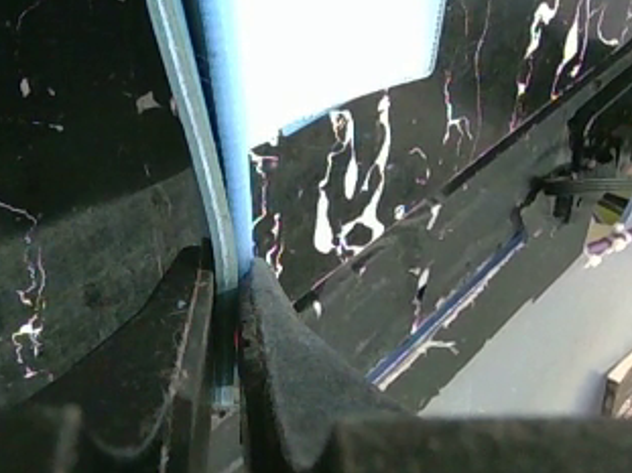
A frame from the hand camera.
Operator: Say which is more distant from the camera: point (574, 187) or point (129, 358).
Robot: point (574, 187)
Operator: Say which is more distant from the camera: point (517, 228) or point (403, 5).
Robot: point (517, 228)
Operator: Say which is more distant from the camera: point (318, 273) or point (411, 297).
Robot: point (411, 297)
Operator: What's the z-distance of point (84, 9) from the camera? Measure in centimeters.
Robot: 16.0
